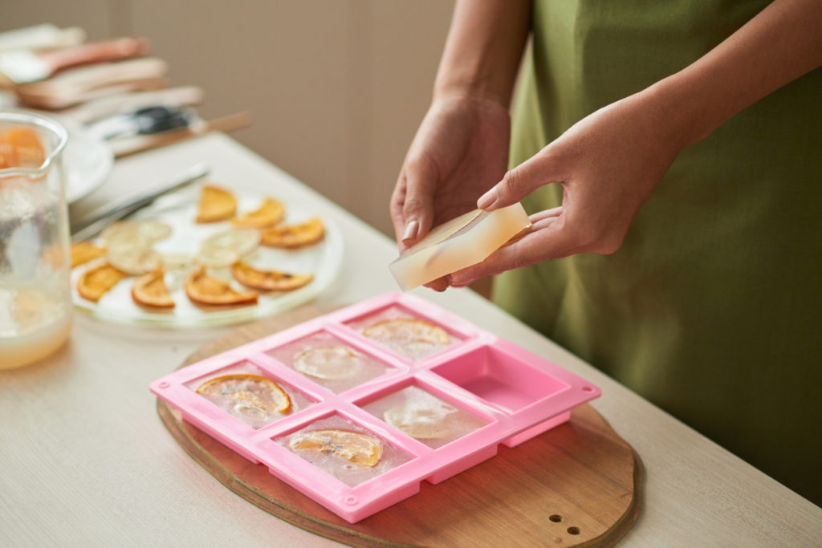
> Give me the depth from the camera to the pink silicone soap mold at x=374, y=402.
84.8 centimeters
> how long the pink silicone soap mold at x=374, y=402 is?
26.9 centimeters
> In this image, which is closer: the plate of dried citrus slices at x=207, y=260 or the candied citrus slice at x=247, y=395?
the candied citrus slice
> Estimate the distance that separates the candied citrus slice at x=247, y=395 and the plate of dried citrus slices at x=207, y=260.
19.8 centimeters
